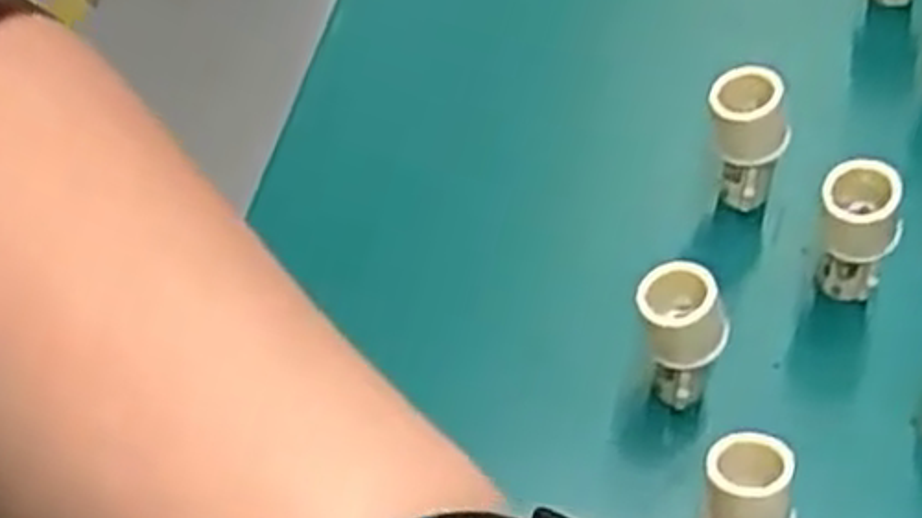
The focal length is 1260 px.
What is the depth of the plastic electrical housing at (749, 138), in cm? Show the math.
Edges: (743, 64), (758, 210)
Physical size ≈ 4.0 cm
Apparent size = √((758 − 743)² + (210 − 64)²) = 147 px
Distance from the camera = focal length × physical size / apparent size = 1260 × 4.0 / 147 = 34.3 cm
